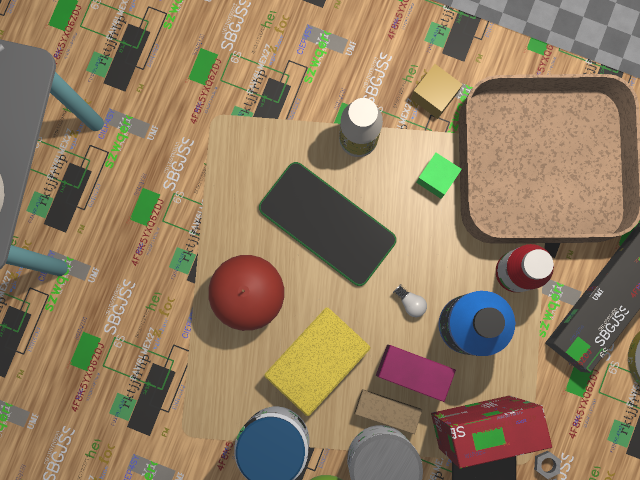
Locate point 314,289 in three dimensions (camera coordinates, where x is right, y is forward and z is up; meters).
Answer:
(-0.006, 1.119, -0.056)

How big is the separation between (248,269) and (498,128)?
0.34 m

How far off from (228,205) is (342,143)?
5.87 inches

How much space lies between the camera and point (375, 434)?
100.9 cm

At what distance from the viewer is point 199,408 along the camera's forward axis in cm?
110.6

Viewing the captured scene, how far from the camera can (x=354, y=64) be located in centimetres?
114.6

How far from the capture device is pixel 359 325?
111.5 cm

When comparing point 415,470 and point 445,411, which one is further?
point 445,411

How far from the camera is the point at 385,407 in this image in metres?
1.08

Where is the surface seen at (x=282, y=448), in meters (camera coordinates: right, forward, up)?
(-0.037, 0.980, -0.208)

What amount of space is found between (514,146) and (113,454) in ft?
1.88

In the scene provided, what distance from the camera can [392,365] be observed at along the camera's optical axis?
105.3 centimetres

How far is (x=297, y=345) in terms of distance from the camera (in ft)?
3.55

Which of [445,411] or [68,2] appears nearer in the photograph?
[445,411]

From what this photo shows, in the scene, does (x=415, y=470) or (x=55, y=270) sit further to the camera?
(x=55, y=270)

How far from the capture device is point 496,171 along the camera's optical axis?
3.705ft

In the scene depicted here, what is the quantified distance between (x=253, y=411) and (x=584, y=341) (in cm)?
37.4
